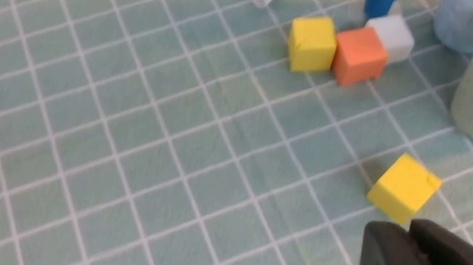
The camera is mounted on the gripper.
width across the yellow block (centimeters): 5
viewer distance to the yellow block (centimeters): 39
